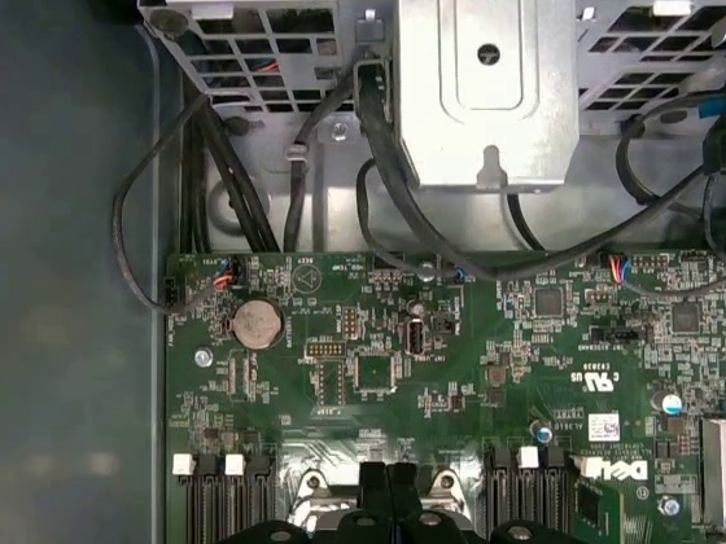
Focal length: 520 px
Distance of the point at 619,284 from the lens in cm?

around 21.8 cm

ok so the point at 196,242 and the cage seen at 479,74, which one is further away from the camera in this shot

the point at 196,242

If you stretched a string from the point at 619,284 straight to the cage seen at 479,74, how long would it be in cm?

around 12.4 cm

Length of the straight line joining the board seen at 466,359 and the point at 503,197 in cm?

around 7.5 cm

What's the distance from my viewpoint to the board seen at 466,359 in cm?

around 21.6 cm

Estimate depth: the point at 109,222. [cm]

around 17.6 cm

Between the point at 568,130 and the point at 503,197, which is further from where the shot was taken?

the point at 503,197

